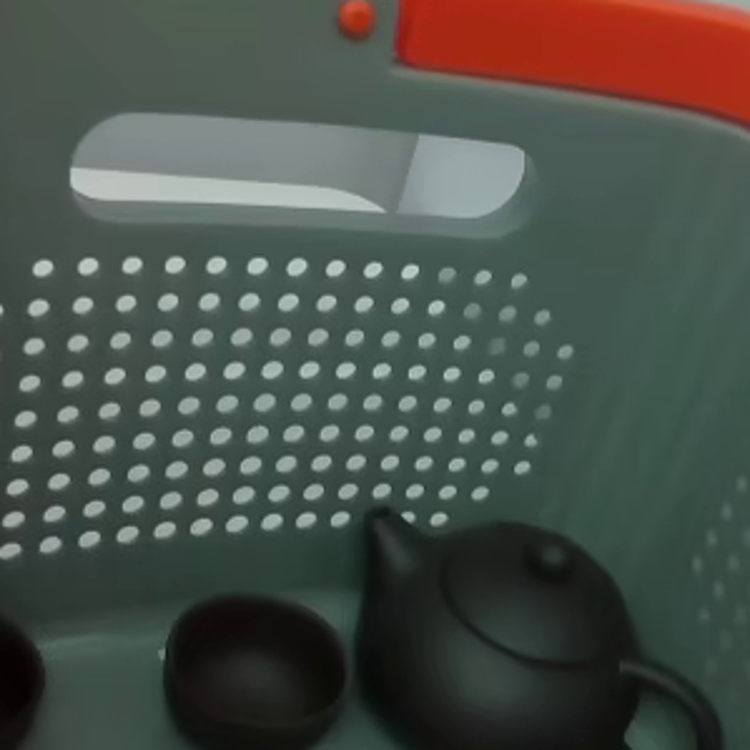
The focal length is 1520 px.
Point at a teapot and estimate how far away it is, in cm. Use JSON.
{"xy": [495, 655], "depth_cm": 39.3}
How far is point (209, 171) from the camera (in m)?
0.65
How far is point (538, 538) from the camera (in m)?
0.41
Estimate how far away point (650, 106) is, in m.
0.37
